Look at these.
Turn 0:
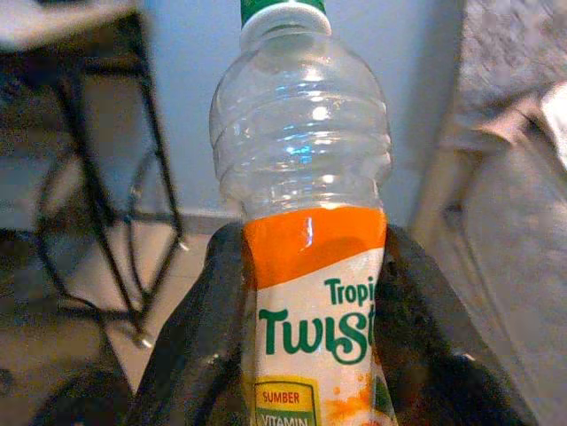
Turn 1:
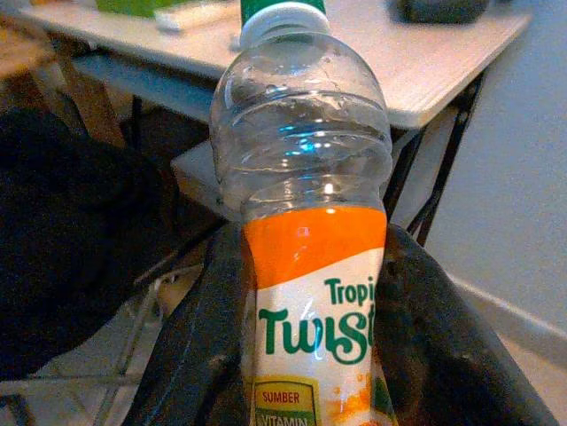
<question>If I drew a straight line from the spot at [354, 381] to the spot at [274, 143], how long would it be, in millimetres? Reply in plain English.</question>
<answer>approx 55mm</answer>
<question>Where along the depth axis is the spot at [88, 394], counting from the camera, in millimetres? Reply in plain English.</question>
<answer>I'd estimate 811mm.</answer>
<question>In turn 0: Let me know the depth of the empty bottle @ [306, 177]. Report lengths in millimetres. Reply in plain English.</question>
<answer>It's 79mm away.</answer>
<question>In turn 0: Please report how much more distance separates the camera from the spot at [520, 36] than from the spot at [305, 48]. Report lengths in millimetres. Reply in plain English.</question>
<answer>497mm.</answer>
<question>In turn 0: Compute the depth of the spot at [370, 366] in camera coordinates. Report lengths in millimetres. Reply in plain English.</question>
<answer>That's 76mm.</answer>
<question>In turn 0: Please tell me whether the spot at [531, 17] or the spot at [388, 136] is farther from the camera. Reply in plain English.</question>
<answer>The spot at [531, 17] is the farther one.</answer>
